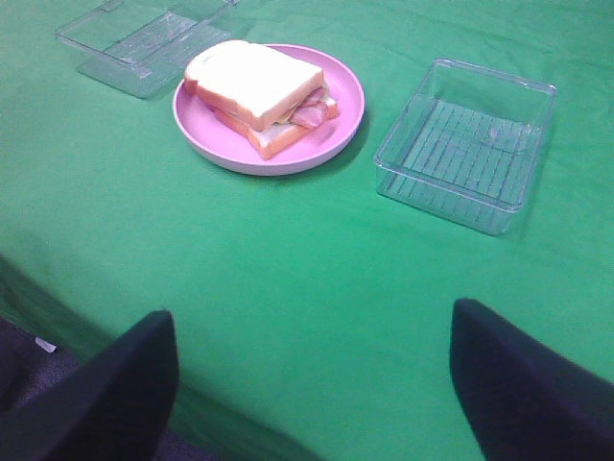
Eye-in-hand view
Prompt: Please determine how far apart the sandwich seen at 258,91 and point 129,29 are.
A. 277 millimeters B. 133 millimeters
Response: A. 277 millimeters

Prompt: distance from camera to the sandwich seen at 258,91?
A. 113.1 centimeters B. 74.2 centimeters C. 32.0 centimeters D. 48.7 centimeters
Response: D. 48.7 centimeters

